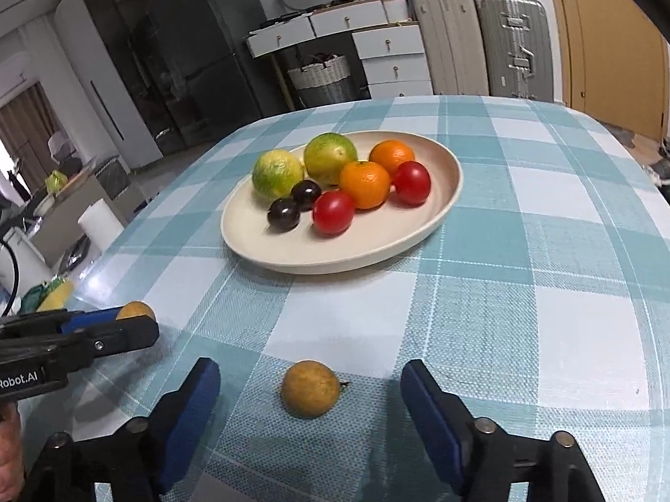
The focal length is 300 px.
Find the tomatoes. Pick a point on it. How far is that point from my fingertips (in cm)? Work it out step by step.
Where the fingertips would meet: at (311, 373), depth ≈ 12.9 cm
Tomatoes: at (333, 213), depth ≈ 20.0 cm
Forward = object depth − fingertip depth = 20.0 − 12.9 = 7.1 cm
Right of the fingertips ≈ 1.5 cm
Down from the fingertips ≈ -8.8 cm
Distance = √(forward² + right² + down²) = √(7.1² + 1.5² + (-8.8)²) = 11.4 cm
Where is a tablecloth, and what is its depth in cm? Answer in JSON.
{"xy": [517, 323], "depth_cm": 13.0}
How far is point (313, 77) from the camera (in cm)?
133.7
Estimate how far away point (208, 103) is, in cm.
170.7
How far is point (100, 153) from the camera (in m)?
2.35
